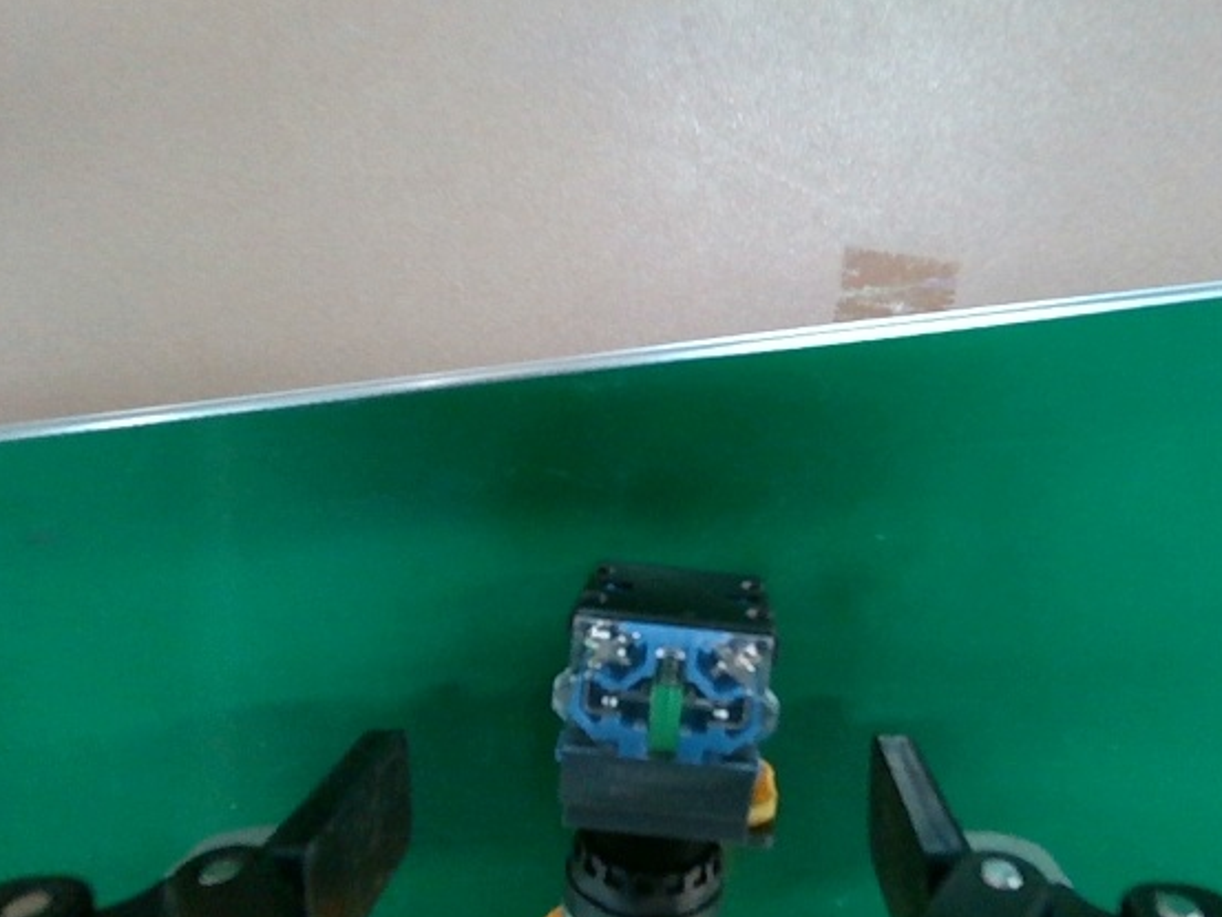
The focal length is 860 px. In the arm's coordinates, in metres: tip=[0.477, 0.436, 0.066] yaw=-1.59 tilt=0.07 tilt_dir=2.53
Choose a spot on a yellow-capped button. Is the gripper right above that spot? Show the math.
Yellow-capped button: at (661, 712)
Spot straight below the gripper: (647, 761)
Offset right in the picture ~ 0.005 m
Offset up in the picture ~ 0.026 m
Picture right, in the arm's axes = (cos(yaw), sin(yaw)) = (cos(-1.59), sin(-1.59)) = (-0.019, -1.000)
Picture up, in the arm's axes = (-sin(yaw), cos(yaw)) = (1.000, -0.019)
Move = offset right * picture right + offset up * picture up = 0.005 * (-0.019, -1.000) + 0.026 * (1.000, -0.019) = (0.026, -0.005) m
Target = tip + move = (0.477, 0.436) + (0.026, -0.005) = (0.503, 0.431) m
Distance to move = sqrt(0.026**2 + (-0.005)**2) = 0.026 m
Lined up (within 0.02 m)? 0.026 >= 0.02, so no
